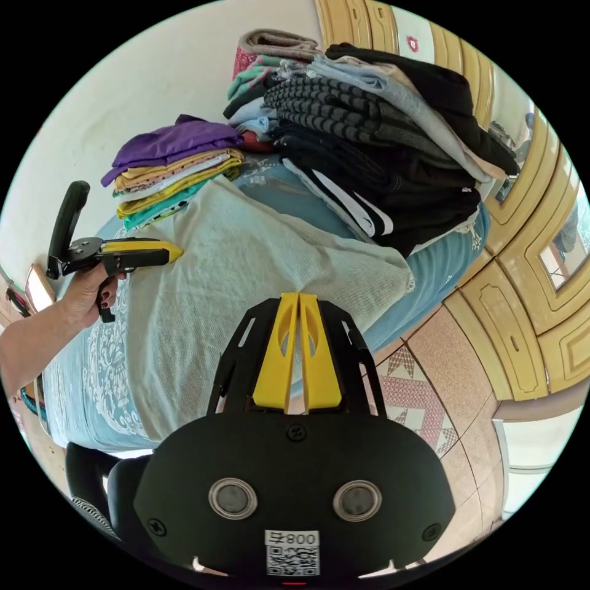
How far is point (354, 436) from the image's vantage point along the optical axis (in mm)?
42
